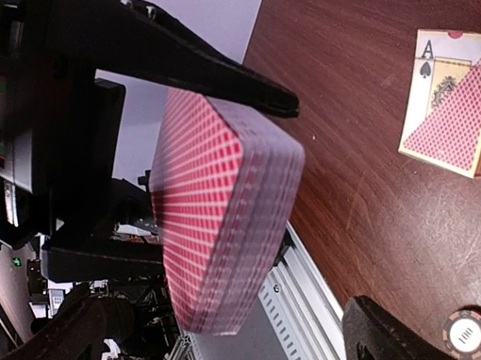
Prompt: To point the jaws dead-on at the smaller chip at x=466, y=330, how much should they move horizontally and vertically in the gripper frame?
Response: Right 0.169 meters and down 0.088 meters

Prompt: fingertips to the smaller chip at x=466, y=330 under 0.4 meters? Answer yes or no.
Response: Yes

